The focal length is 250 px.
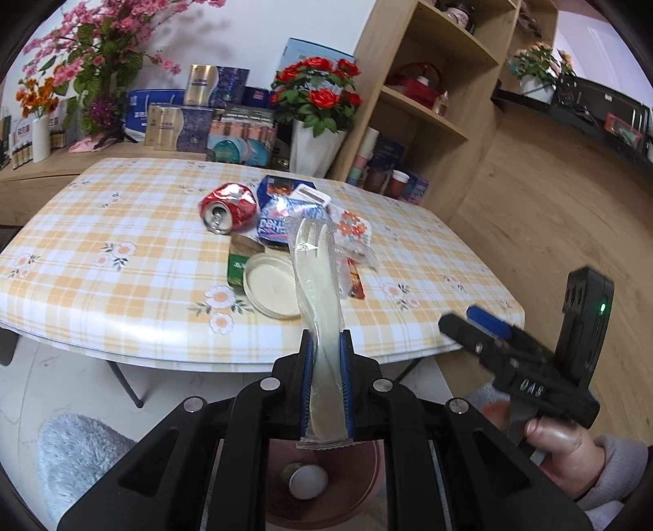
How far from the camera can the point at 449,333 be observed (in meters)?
0.163

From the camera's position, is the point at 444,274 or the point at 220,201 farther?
the point at 444,274

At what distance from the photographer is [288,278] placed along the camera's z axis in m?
0.331

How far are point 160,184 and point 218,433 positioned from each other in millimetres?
552

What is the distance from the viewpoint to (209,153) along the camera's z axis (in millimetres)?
623

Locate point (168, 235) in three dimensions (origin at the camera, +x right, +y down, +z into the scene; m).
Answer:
(-0.239, -0.055, 0.329)

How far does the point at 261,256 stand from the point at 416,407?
0.920ft

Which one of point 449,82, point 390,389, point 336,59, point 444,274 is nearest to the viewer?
point 390,389

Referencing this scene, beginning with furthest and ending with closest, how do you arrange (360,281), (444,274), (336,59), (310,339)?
1. (336,59)
2. (444,274)
3. (360,281)
4. (310,339)

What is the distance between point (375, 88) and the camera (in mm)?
583

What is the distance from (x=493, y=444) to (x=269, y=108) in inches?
39.55

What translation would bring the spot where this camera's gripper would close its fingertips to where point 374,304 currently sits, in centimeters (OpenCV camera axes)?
(7.2, 1.4, 23.1)

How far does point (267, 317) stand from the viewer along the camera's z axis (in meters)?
0.279

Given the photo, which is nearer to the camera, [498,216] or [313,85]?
[313,85]

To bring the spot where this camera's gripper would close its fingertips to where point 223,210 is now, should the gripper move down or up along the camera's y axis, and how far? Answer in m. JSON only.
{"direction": "up", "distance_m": 0.126}

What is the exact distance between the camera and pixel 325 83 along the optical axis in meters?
0.672

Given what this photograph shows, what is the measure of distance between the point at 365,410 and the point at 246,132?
2.404 feet

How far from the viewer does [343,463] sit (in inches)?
15.72

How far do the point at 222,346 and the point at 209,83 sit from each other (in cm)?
85.2

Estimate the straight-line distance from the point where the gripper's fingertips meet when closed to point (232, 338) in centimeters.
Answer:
15.8

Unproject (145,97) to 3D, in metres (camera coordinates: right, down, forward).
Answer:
(-0.689, -0.667, 0.596)

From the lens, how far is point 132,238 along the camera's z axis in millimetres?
294

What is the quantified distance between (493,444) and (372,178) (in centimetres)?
92.4

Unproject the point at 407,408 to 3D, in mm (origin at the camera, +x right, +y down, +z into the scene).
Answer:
(25, 40, 64)

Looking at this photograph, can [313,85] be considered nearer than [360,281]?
No

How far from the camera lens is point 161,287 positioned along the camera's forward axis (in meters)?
0.255

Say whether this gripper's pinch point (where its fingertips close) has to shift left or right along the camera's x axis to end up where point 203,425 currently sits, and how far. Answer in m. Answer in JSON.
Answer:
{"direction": "left", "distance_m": 0.035}
